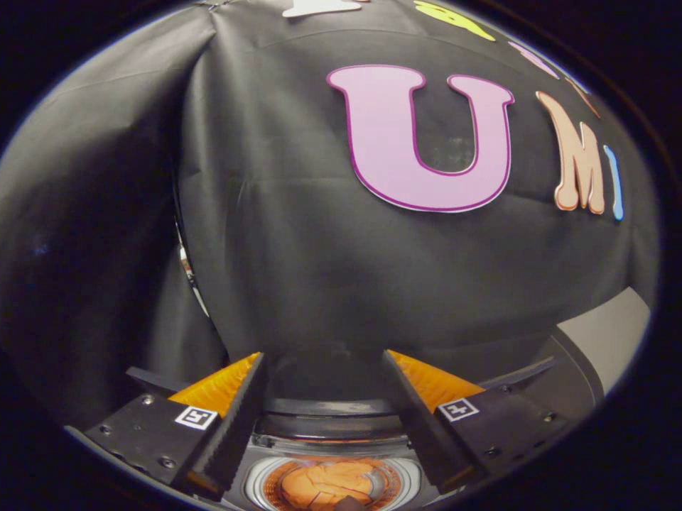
Q1. The surface at (488, 225) is less than 45 centimetres from camera, true?
A1. Yep

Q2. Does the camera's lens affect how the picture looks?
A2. Yes, the view has a curved, fisheye-like distortion with dark corners around it.

Q3. The surface at (199, 176): how much farther than the square marker tag @ (196, 417)?
A3. The surface at (199, 176) sits 24.3 centimetres further back.

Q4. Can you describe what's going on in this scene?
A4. A two-fingered gripper with dark jaws and orange inner parts points toward a black fabric-like backdrop. Colorful cut-out letters are fixed to the backdrop, and a shiny object with an orange-brown center sits between the jaws at the bottom.

Q5. Taking depth into account, what's the distance between the square marker tag @ (196, 417) and the surface at (507, 311)?
A5. About 56.1 centimetres, straight-line.

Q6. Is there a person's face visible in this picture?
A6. No, there is no face in view.

